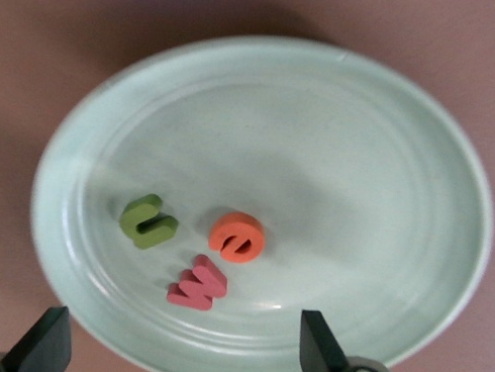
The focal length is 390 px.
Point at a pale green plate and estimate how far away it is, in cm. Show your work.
Location: (343, 155)
Edges: (31, 215), (492, 215)
Apparent size = 492 - 31 = 461 px
Actual size ~ 19.1 cm
Depth = focal length * actual size / apparent size = 390 * 19.1 / 461 = 16.2 cm
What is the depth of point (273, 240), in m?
0.195
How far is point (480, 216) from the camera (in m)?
0.153
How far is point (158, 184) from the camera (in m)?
0.184
